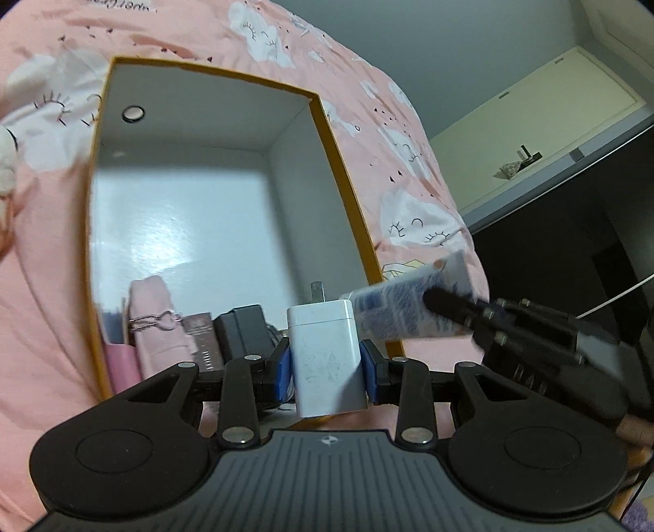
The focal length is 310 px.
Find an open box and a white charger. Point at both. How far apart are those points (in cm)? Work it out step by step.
Open box: pixel (351, 213), depth ≈ 27.1 cm
White charger: pixel (325, 360), depth ≈ 12.6 cm
Gap across the image ≈ 9.4 cm
Depth gap = 27.1 − 12.6 = 14.5 cm
Distance = √(gap across the image² + depth gap²) = √(9.4² + 14.5²) = 17.3 cm
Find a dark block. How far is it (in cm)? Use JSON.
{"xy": [243, 333], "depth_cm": 20.9}
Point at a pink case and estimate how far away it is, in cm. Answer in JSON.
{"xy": [154, 331], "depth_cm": 16.2}
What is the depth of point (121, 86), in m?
0.181
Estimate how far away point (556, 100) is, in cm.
154.7
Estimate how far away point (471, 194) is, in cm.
208.8
